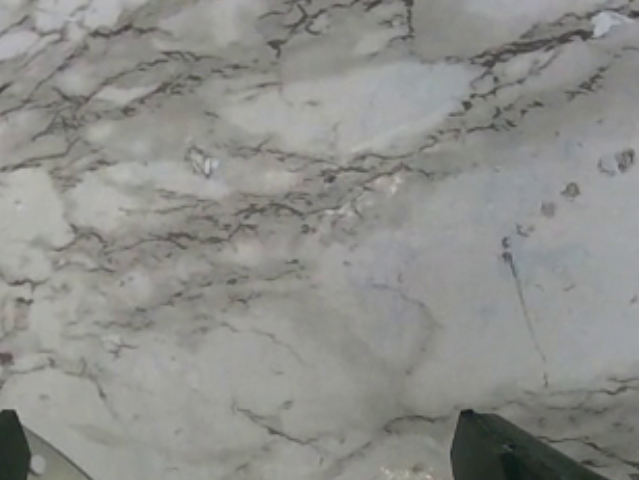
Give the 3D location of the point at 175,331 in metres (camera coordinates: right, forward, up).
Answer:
(-0.048, 0.265, -0.030)

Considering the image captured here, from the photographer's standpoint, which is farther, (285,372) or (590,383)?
(285,372)

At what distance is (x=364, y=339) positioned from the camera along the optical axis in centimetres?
24.6

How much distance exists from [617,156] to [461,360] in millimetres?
70

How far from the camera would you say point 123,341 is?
271 mm

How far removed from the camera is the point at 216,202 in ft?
0.857

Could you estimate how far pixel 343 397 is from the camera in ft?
0.814

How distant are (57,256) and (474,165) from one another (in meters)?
0.143

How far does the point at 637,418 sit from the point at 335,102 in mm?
125

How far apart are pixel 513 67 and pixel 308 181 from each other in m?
0.067

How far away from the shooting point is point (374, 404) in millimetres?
245

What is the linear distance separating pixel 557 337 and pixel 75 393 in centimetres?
16.1

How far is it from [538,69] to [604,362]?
3.25 inches

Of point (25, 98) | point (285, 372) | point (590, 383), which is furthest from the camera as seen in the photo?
point (25, 98)

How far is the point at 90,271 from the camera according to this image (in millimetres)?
275

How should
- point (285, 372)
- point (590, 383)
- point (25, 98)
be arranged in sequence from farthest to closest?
1. point (25, 98)
2. point (285, 372)
3. point (590, 383)

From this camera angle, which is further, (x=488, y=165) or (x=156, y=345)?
(x=156, y=345)

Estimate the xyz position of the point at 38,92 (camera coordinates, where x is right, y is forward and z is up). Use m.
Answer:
(-0.097, 0.281, 0.051)

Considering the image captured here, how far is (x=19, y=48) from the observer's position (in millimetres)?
284

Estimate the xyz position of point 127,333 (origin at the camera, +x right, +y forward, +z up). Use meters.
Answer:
(-0.065, 0.270, -0.032)

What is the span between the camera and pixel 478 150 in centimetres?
23.8

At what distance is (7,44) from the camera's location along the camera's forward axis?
28.5 centimetres

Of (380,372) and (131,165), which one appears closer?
(380,372)
